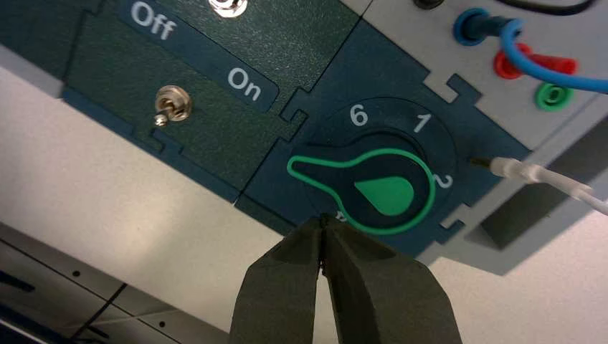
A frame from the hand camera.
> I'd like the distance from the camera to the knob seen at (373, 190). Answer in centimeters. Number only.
12.9
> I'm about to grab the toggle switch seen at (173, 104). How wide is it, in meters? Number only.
0.016
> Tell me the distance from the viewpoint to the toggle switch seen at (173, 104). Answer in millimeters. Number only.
138
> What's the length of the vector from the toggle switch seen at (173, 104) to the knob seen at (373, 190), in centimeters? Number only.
9.7
